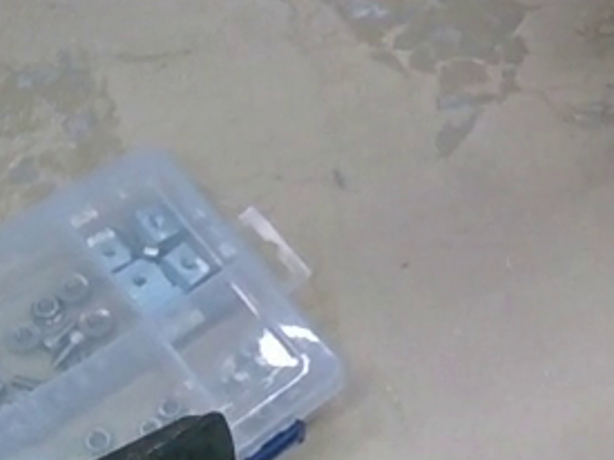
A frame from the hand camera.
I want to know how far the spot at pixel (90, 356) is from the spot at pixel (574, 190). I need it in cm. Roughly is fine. Roughly 24 cm.
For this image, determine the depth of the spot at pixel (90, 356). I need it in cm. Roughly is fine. Its depth is about 44 cm.
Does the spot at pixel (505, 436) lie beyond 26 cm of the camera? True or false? true
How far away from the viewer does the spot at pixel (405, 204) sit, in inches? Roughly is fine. 19 in or so.
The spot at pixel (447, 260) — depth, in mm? Depth: 468 mm.
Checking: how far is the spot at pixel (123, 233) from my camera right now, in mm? About 439 mm from the camera.
